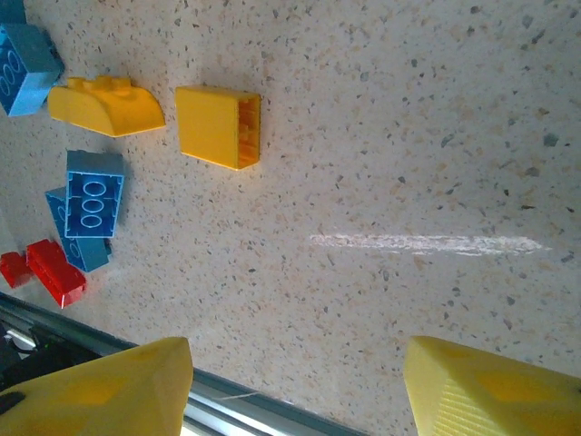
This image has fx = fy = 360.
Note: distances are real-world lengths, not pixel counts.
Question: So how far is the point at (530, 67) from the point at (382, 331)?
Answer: 118 millimeters

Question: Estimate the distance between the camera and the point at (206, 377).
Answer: 290 millimeters

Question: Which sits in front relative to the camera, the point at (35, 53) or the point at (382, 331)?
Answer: the point at (382, 331)

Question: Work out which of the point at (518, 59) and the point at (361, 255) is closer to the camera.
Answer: the point at (518, 59)

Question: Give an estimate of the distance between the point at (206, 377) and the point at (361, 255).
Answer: 202 millimeters

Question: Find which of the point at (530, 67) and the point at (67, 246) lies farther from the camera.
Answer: the point at (67, 246)

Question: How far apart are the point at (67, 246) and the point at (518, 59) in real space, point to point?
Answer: 317 millimeters

